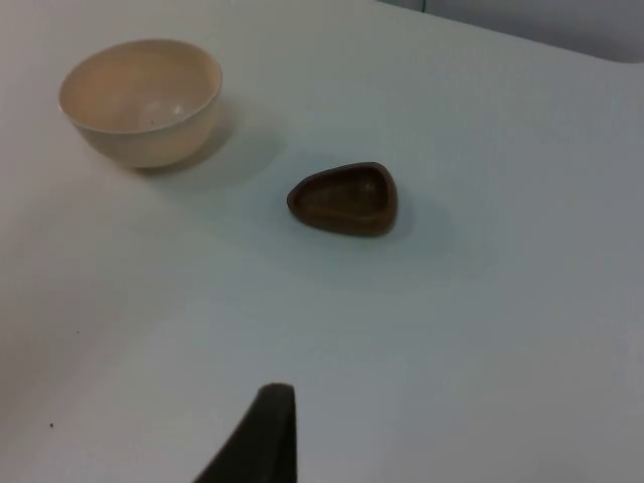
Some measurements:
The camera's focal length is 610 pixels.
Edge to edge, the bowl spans 13.7cm.
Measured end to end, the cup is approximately 9.5cm.
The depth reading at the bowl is 62.8cm.
